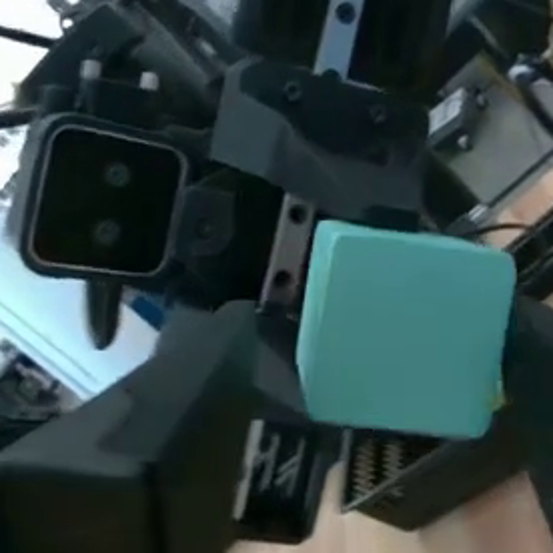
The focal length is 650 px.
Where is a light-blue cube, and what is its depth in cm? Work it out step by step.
Pixel: (409, 291)
Edge pixels: (390, 430), (416, 235)
Apparent span = √((416 − 390)² + (430 − 235)²) = 197 px
Actual span ≈ 3.1 cm
Distance from the camera = focal length × actual span ÷ apparent span = 650 × 3.1 ÷ 197 = 10.2 cm
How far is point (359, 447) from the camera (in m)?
0.451
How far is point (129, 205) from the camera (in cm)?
19.6
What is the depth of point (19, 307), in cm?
331.8
